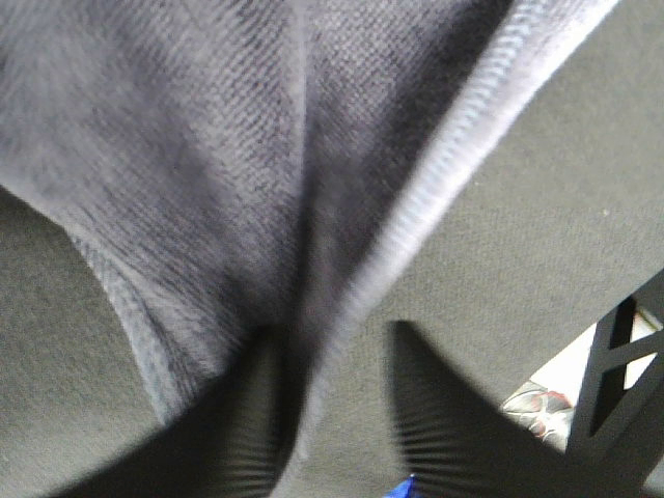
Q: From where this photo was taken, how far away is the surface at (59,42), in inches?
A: 3in
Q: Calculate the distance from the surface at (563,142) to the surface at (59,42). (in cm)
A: 12cm
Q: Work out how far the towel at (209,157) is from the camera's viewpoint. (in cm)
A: 10cm
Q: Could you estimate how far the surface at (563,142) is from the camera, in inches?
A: 5in
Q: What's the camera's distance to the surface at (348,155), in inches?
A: 4in
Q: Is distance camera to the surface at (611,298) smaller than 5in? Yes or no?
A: No
